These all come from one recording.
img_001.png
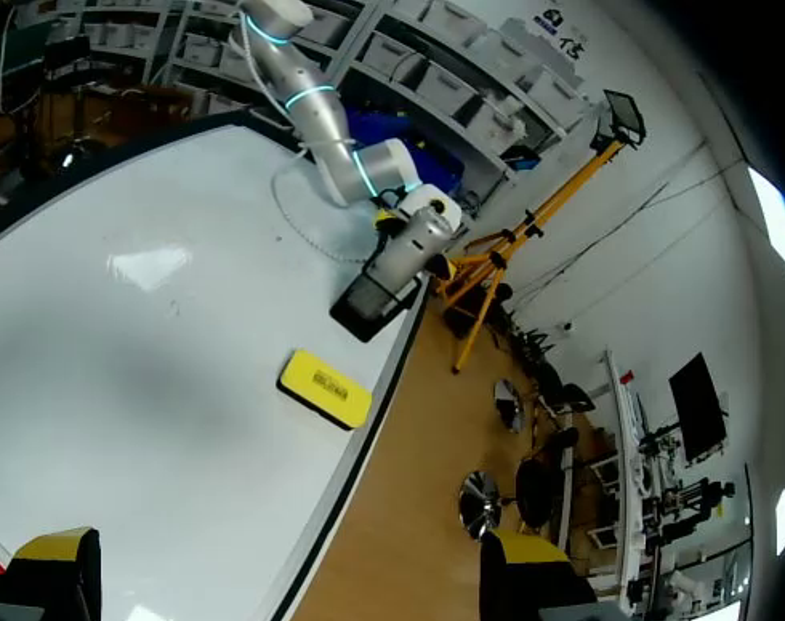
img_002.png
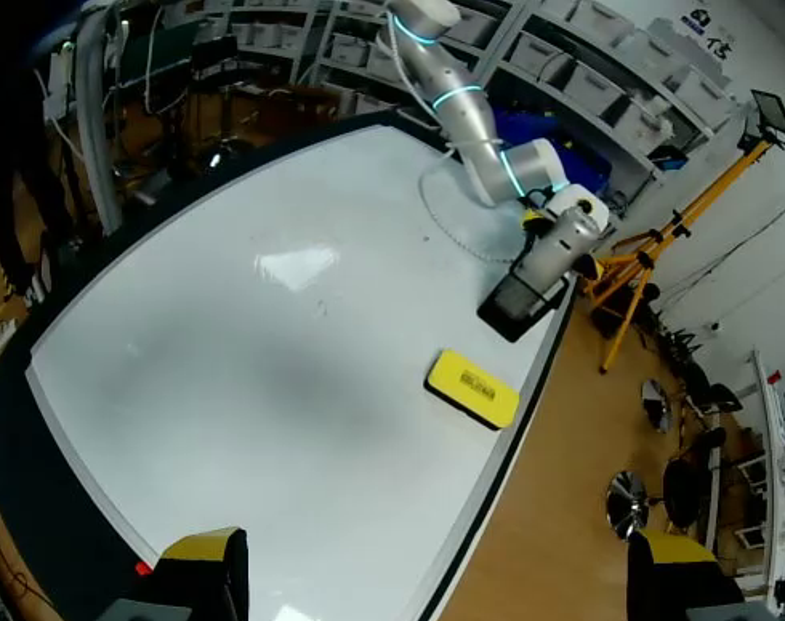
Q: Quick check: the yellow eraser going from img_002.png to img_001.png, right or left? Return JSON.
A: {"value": "left"}
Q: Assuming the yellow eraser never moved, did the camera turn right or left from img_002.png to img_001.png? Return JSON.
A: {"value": "right"}
